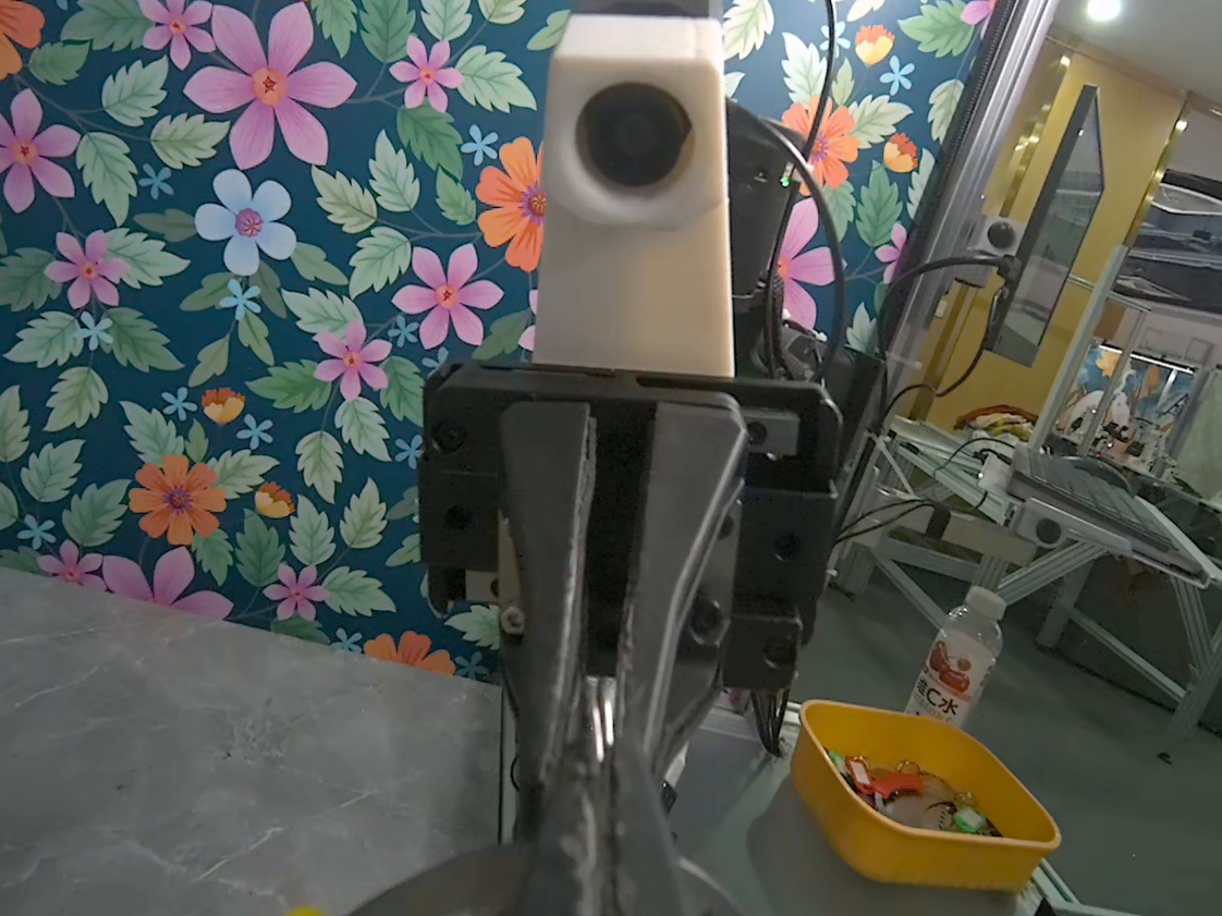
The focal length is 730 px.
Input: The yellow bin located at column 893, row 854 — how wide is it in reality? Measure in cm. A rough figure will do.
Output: 26 cm
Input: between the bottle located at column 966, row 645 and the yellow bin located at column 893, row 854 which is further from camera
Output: The bottle
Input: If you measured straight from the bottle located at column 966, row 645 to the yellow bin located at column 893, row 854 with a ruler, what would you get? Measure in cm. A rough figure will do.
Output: 30 cm
